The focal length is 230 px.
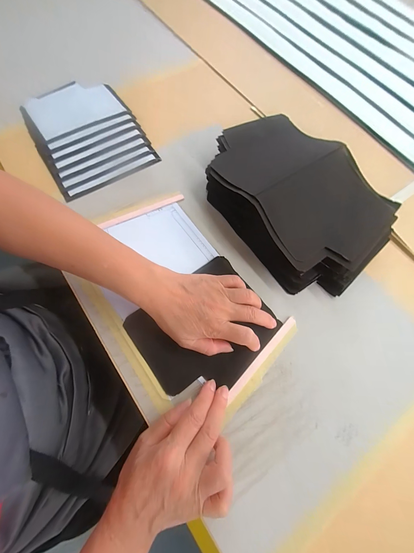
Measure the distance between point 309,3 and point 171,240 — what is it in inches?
24.54

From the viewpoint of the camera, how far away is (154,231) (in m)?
0.36

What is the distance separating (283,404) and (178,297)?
0.18 m

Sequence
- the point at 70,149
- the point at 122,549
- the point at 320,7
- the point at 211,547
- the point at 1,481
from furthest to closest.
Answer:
1. the point at 211,547
2. the point at 320,7
3. the point at 70,149
4. the point at 122,549
5. the point at 1,481

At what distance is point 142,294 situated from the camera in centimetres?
25.5

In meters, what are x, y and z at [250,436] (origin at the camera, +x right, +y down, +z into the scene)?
(0.051, 0.188, 0.267)

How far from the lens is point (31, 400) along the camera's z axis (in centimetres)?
25.9

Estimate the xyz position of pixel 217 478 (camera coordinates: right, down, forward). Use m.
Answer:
(0.010, 0.190, 0.214)

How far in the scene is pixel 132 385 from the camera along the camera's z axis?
0.28 m

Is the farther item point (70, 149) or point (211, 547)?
point (211, 547)

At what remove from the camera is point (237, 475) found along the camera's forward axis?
25.3cm

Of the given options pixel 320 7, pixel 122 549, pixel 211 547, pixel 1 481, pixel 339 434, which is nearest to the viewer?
pixel 1 481

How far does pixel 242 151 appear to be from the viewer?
0.36 meters

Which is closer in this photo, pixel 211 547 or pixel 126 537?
pixel 126 537

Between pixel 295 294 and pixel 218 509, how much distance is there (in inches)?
9.99

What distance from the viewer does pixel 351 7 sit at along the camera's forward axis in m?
0.48

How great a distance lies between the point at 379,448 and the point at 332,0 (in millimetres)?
828

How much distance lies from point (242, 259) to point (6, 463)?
1.072 ft

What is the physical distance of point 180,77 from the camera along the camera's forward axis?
53.6 centimetres

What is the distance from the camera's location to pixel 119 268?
250 mm

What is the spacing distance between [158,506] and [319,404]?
204 mm

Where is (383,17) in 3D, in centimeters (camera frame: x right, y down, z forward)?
(36.5, -53.6, 47.1)

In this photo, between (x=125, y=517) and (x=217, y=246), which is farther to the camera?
(x=217, y=246)
